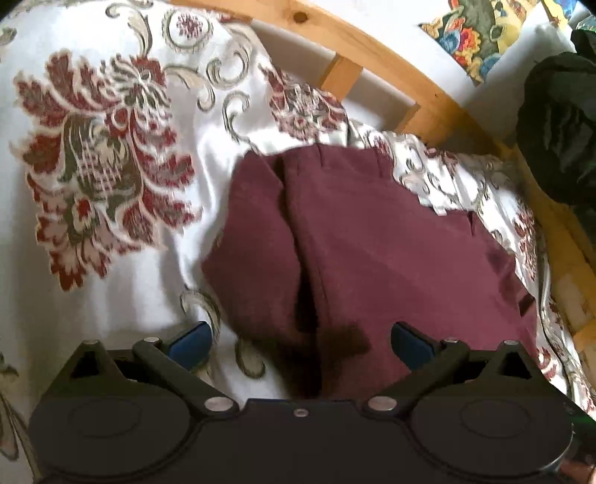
Query: Answer this for the image: the surface at (148, 311) closer to the camera than the surface at (521, 305)? Write 1 for yes and 0 for no.
Result: 1
Query: In terms of depth, which comes first from the camera: the surface at (394, 190) or the surface at (239, 331)? Use a full sentence.
Result: When the surface at (394, 190) and the surface at (239, 331) are compared by distance to the camera, the closer is the surface at (239, 331).
Query: Which has the larger depth value, the surface at (476, 360) or the surface at (231, 370)? Use a full sentence.
Result: Of the surface at (476, 360) and the surface at (231, 370), the more remote from the camera is the surface at (231, 370).
Query: Between the surface at (394, 190) and the surface at (476, 360), how far is it (m)? Use a full sentence.
Result: Measured point to point, the surface at (476, 360) and the surface at (394, 190) are 0.260 metres apart.
Query: What's the distance from my viewpoint to the surface at (231, 342) (m)? Use a full sentence.
Result: In this image, the depth of the surface at (231, 342) is roughly 0.161 metres.
